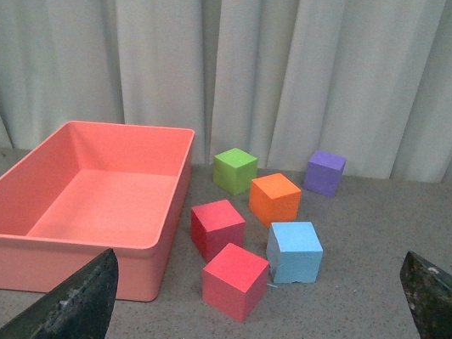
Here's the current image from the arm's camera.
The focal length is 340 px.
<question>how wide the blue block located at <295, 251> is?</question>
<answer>About 8.1cm across.</answer>
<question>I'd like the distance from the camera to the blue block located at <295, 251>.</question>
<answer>The depth is 43.2cm.</answer>
